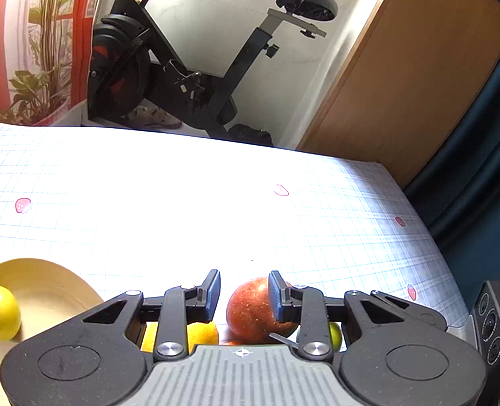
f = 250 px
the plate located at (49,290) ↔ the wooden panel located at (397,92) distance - 66.9 centimeters.
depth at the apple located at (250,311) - 16.7 centimeters.
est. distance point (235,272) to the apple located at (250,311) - 8.4 centimeters.
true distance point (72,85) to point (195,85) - 52.2 centimeters.
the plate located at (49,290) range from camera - 15.2 centimeters.
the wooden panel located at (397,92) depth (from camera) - 44.3 centimeters.
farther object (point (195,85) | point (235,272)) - Point (195,85).
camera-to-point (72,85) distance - 69.1 centimeters.
